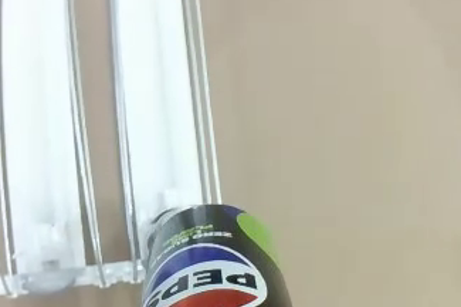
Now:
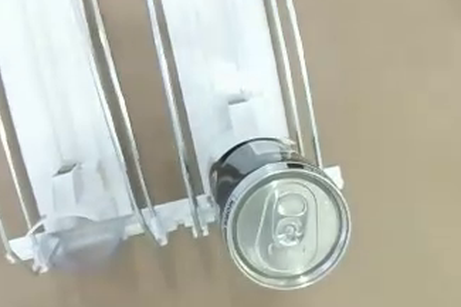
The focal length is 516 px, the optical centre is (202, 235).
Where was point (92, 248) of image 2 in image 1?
[51, 289]
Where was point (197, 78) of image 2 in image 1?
[143, 174]
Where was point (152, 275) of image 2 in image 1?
out of view
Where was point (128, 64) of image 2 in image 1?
[96, 158]
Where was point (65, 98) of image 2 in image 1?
[49, 175]
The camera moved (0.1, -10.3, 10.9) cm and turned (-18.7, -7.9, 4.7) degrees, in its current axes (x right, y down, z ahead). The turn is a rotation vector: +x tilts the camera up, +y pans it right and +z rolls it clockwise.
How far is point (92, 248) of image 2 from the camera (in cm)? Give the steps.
Match in image 1: (51, 289)
Lens distortion: small
Corrected for the turn = (51, 289) rotated by (18.7, 7.9, -4.7) degrees = (122, 129)
Shift in y = 129 - 248 = -119 px
Pixels from centre = 129 - 235 = -106 px
Depth = (focal length · move down - pixels from centre · move ahead) / shift = (516 · (-10.3) - (-106) · 10.9) / (-119) = (-5314.8 - (-1155.4)) / (-119) = -4159.4 / (-119) = 35.0 cm
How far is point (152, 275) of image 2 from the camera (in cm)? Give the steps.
Match in image 1: out of view, so can't triangulate
Depth ≈ 37.7 cm
